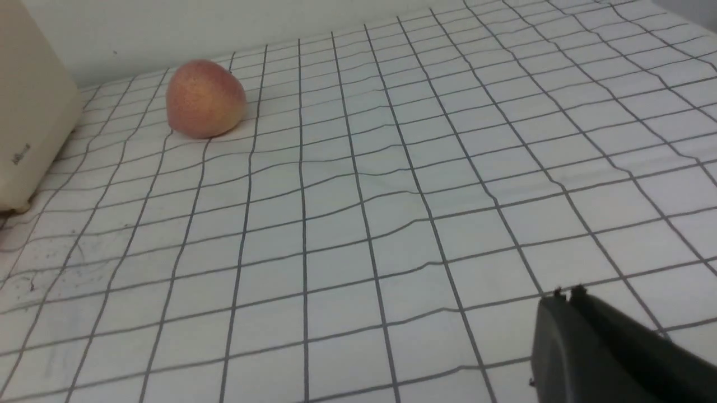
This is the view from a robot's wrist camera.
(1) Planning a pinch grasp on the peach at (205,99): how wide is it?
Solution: 7.6 centimetres.
